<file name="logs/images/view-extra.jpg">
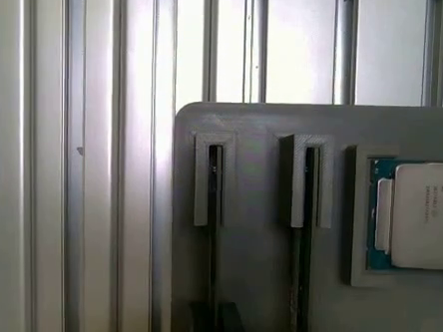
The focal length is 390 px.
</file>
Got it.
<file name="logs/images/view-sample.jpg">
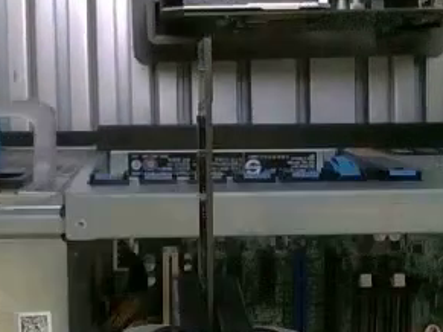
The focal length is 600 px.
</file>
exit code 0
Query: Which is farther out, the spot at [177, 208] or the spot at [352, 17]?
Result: The spot at [352, 17]
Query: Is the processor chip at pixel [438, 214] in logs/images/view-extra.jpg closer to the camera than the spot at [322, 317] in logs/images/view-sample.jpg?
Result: Yes
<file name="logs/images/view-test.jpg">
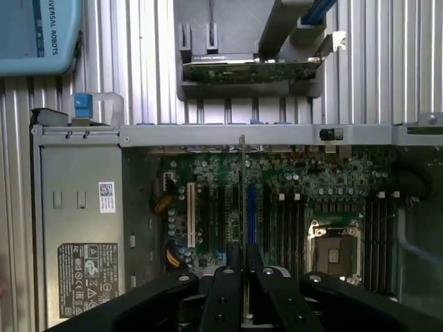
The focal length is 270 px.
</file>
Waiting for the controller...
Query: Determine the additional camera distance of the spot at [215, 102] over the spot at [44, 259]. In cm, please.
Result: 16.6 centimeters
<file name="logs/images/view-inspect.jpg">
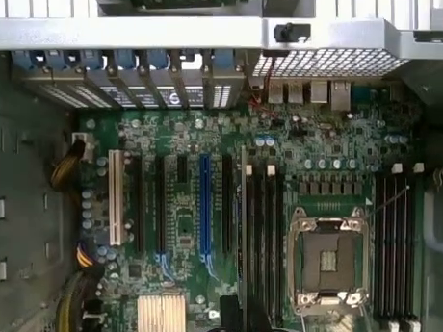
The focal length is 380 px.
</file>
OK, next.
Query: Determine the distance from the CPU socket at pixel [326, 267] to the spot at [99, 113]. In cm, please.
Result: 25.5 centimeters
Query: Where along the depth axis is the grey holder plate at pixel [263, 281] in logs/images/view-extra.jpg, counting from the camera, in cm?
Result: 17.0 centimeters
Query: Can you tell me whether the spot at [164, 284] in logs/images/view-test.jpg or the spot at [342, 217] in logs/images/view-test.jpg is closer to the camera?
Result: The spot at [164, 284] in logs/images/view-test.jpg
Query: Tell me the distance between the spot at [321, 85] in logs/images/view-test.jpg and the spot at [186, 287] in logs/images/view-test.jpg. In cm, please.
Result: 36.8 centimeters
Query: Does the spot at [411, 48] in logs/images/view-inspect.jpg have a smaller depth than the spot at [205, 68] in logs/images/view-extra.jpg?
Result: No
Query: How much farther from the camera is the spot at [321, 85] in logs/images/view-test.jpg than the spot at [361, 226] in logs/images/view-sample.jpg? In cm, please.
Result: 15.2 centimeters
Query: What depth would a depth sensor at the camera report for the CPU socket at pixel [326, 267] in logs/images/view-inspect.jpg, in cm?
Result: 35.1 centimeters
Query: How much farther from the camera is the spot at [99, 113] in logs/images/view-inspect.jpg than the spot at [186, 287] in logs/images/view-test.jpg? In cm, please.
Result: 25.4 centimeters
